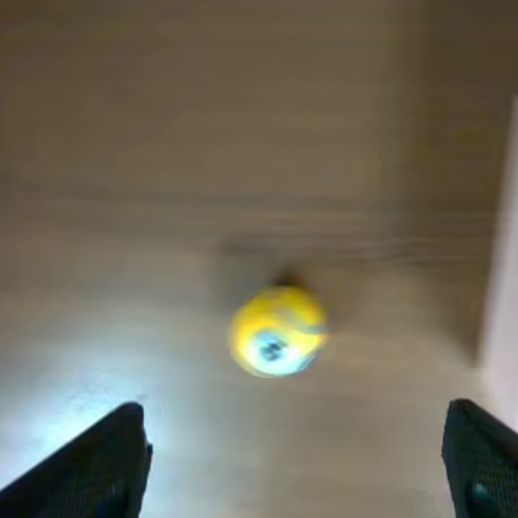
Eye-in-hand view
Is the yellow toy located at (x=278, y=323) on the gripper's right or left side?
Pretty sure it's left.

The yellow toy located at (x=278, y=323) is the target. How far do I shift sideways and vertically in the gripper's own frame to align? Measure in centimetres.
It's 1.4 centimetres left and 9.0 centimetres down in the gripper's frame.

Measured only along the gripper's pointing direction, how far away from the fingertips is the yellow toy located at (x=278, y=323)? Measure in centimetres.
17.3 centimetres forward.

